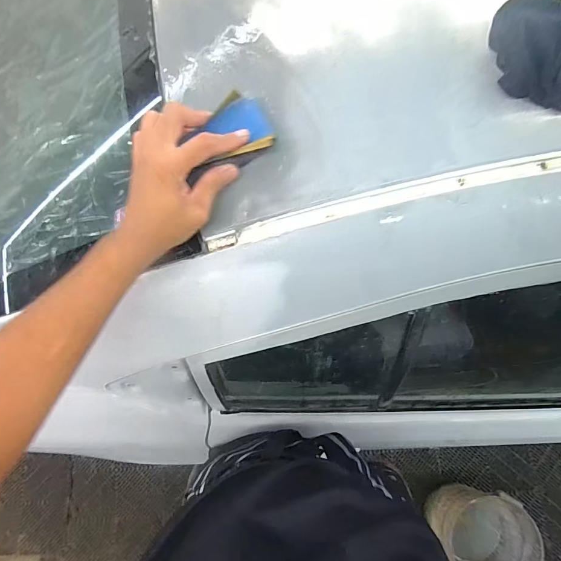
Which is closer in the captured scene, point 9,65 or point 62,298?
point 62,298

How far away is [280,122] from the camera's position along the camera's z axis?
380mm

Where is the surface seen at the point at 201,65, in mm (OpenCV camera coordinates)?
(-89, -238, 420)

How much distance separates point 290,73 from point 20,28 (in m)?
0.461

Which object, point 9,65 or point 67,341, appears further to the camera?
point 9,65

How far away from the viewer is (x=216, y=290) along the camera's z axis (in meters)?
0.401

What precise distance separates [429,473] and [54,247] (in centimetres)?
163.4

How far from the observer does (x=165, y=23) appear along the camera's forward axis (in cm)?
45.1

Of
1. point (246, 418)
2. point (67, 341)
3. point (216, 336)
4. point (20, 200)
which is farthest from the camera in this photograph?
point (246, 418)

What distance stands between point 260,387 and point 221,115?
39.3cm

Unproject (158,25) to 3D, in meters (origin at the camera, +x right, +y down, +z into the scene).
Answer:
(-0.148, -0.306, 0.456)

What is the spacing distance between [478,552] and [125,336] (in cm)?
167.4

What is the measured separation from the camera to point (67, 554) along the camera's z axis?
1.350 metres

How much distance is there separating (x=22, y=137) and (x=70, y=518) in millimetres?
1563

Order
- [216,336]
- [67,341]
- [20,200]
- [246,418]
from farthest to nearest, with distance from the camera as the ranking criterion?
1. [246,418]
2. [20,200]
3. [216,336]
4. [67,341]

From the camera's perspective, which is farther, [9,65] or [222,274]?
[9,65]

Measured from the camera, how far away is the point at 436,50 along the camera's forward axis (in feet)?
1.189

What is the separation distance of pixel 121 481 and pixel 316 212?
1564mm

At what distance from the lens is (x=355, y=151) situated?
361mm

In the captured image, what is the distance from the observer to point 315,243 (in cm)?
36.9

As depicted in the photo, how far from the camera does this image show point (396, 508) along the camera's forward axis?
36.5 centimetres

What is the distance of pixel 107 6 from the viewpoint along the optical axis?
493mm

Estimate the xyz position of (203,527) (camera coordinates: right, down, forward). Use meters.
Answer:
(-0.065, 0.208, 0.283)
